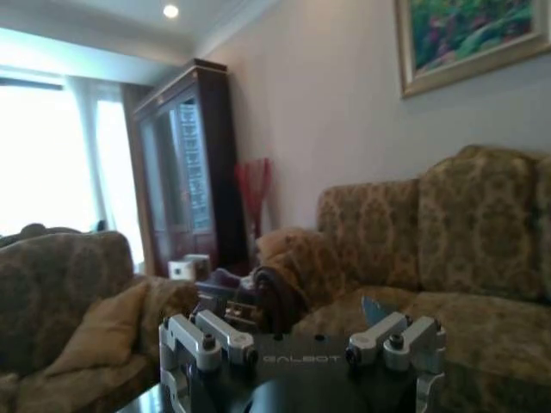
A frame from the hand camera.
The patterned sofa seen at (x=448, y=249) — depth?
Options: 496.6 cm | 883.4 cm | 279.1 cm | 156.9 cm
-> 156.9 cm
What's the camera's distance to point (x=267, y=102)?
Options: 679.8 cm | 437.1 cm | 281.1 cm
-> 281.1 cm
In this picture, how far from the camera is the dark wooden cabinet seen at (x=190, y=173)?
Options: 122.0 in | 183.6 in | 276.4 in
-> 122.0 in
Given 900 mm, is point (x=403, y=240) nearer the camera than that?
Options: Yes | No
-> No
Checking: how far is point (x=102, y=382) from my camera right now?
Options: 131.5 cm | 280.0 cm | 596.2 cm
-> 131.5 cm
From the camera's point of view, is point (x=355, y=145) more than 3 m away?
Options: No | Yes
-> No
